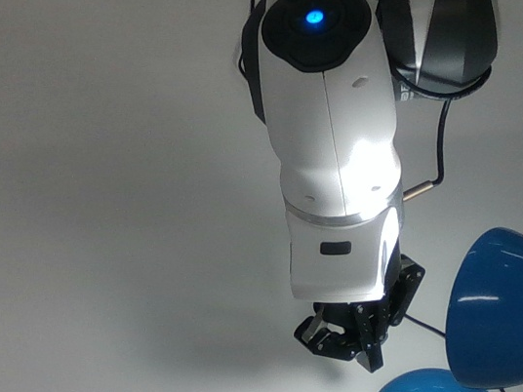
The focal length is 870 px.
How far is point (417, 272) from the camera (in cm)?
74.0
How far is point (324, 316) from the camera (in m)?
0.702
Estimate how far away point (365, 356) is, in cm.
77.6
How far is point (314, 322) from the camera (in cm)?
71.3
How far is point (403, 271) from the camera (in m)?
0.741
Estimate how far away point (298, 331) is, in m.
0.721
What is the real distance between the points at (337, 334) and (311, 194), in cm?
19.4
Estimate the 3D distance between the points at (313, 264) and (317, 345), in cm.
12.6
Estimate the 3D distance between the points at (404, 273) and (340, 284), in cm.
16.7
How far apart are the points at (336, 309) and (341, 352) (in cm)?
5.3
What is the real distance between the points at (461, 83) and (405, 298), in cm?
20.3
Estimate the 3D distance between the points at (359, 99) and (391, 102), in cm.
4.1
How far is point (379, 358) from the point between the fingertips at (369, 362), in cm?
1.7
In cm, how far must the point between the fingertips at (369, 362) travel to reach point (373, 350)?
3.0
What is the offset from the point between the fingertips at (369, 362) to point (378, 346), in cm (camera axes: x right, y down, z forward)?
0.4, -1.6, -2.7
